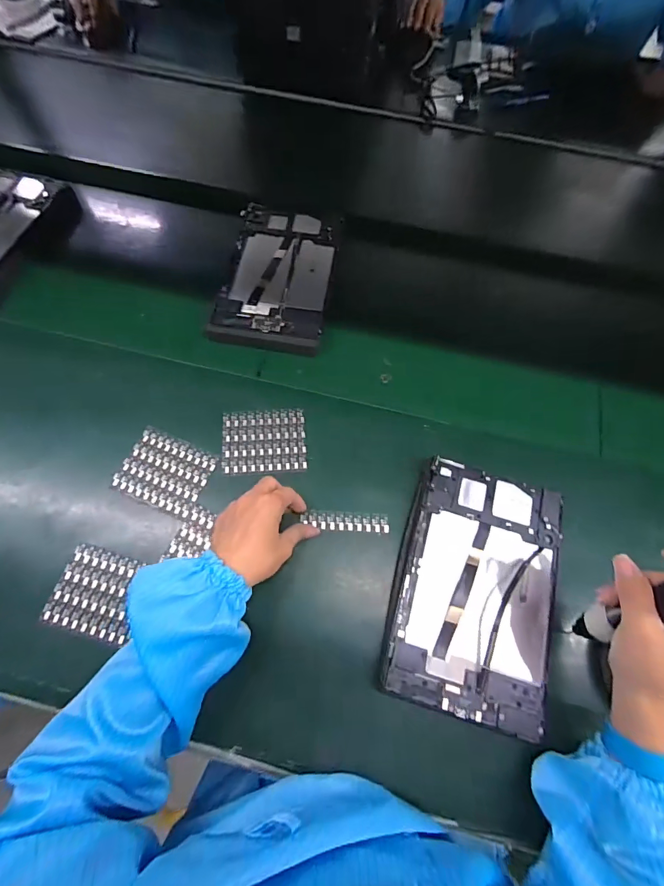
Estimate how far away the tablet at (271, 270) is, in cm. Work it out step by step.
Opposite edges: (289, 213), (262, 348)
True size ~ 20.1 cm
Size in pixels = sqrt((289 - 262)**2 + (348 - 213)**2) = 138 px
Focal length ~ 400 px
Distance = focal length * true size / size in pixels = 400 * 20.1 / 138 = 58.3 cm
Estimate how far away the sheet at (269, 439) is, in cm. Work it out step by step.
Opposite edges: (221, 445), (306, 445)
True size ~ 10.5 cm
Size in pixels = 306 - 221 = 85 px
Distance = focal length * true size / size in pixels = 400 * 10.5 / 85 = 49.4 cm
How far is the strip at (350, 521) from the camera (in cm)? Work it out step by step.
Opposite edges: (300, 519), (389, 525)
True size ~ 10.2 cm
Size in pixels = sqrt((389 - 300)**2 + (525 - 519)**2) = 89 px
Distance = focal length * true size / size in pixels = 400 * 10.2 / 89 = 45.8 cm
